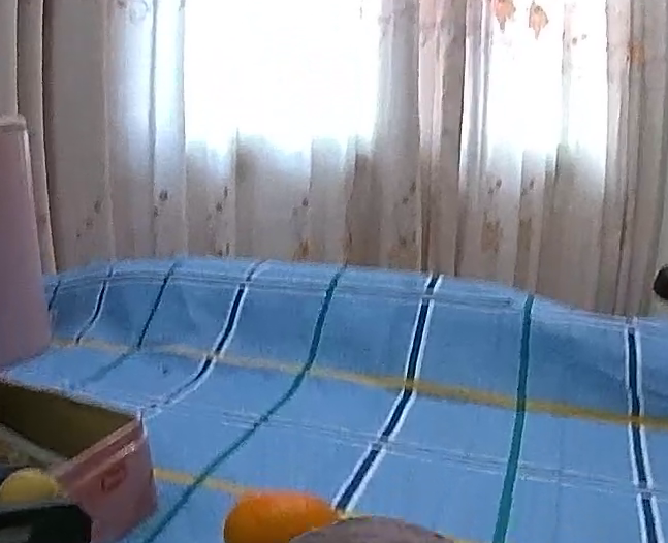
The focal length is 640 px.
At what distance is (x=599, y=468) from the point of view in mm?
322

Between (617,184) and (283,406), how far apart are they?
2.033 m

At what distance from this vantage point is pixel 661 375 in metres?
0.375

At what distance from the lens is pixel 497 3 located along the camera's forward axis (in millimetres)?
1647

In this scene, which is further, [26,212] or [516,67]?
[516,67]

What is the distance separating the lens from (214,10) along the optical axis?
1.199 m

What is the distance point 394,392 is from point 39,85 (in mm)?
928

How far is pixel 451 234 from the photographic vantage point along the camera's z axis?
5.412 ft

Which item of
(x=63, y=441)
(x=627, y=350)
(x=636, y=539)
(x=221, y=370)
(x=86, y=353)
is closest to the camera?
(x=636, y=539)

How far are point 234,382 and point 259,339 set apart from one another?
0.175 ft

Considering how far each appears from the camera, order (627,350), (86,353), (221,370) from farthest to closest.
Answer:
(86,353)
(221,370)
(627,350)

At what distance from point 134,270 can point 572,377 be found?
394mm

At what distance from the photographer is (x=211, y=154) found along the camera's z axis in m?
1.272

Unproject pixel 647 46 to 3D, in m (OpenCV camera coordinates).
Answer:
(1.135, -0.914, 2.087)

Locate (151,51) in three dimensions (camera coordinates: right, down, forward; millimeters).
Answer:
(-347, -442, 1147)

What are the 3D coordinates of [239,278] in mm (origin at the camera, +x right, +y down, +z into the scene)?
(-79, 4, 530)

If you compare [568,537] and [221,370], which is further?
[221,370]

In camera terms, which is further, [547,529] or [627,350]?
[627,350]

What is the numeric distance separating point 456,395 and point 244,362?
161mm

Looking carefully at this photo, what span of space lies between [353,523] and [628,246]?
2398 millimetres

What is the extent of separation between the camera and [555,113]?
1946mm

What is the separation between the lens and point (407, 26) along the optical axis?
1426 mm

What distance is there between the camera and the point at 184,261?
57.1cm
